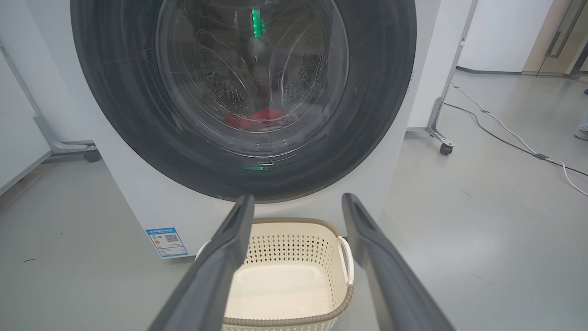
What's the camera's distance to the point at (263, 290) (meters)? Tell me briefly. 0.486m, roughly.
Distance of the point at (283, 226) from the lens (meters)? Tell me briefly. 0.489m, roughly.
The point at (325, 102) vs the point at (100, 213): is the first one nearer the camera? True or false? true
